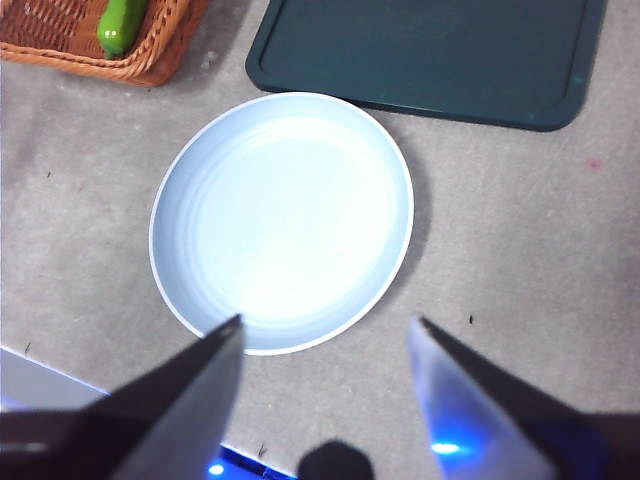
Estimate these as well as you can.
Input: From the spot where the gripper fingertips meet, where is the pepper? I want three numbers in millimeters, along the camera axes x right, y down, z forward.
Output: (-183, -222, 276)
